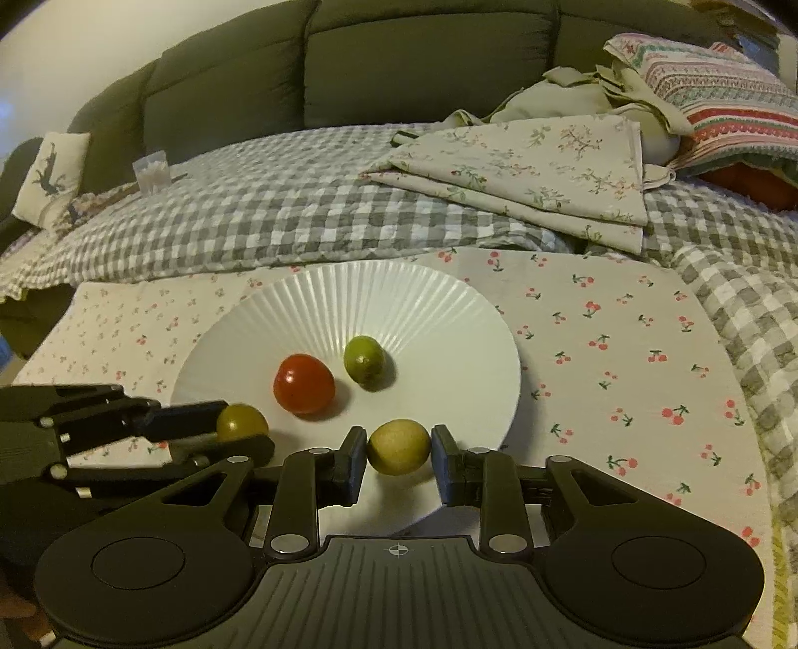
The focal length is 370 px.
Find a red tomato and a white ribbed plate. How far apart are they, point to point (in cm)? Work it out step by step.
Red tomato: pixel (303, 382), depth ≈ 21.6 cm
White ribbed plate: pixel (453, 352), depth ≈ 22.8 cm
Gap in the image plane ≈ 9.2 cm
Depth gap = 22.8 - 21.6 = 1.2 cm
Distance = √(gap in the image plane² + depth gap²) = √(9.2² + 1.2²) = 9.3 cm
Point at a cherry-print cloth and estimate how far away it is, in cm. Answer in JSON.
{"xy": [630, 386], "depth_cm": 20.1}
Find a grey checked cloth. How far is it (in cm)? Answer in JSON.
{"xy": [284, 199], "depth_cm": 39.1}
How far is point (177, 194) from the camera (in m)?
0.456
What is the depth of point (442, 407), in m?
0.207
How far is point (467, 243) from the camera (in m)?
0.324
